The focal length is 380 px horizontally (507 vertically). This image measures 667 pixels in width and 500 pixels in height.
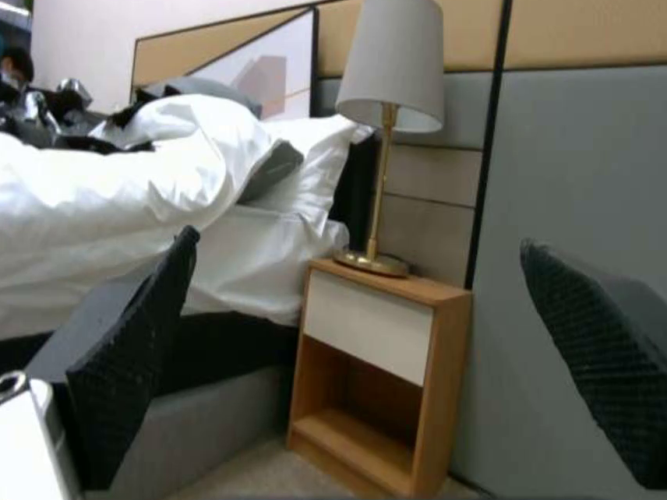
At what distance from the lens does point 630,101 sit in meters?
0.888

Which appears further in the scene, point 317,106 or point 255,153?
point 317,106

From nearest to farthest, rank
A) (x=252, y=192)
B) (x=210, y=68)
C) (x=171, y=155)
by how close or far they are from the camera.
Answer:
(x=171, y=155) → (x=252, y=192) → (x=210, y=68)

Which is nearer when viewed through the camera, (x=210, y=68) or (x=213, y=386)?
(x=213, y=386)

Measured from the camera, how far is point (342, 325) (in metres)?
0.978

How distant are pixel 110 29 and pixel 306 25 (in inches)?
73.67

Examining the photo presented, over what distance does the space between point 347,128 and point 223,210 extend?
524mm

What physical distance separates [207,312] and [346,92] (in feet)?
1.834

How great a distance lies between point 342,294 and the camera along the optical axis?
0.981 meters

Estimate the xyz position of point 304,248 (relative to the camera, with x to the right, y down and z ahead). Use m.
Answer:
(-0.086, -0.002, 1.056)

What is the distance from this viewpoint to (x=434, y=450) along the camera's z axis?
3.131 feet

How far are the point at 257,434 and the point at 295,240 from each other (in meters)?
0.428

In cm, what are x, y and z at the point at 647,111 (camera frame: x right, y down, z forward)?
(71.9, -23.8, 87.0)

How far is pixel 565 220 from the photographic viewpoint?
95.7cm

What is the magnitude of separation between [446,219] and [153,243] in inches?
30.99

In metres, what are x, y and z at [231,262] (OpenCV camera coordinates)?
(-0.238, 0.024, 0.875)

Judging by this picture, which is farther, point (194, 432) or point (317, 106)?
point (317, 106)

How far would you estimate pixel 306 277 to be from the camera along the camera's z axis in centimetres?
105.5

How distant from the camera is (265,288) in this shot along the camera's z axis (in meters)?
0.964

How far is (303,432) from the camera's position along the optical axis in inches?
41.50

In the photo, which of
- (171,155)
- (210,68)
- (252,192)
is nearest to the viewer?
(171,155)

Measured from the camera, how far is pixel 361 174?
1.258 metres

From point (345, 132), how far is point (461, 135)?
1.145 feet
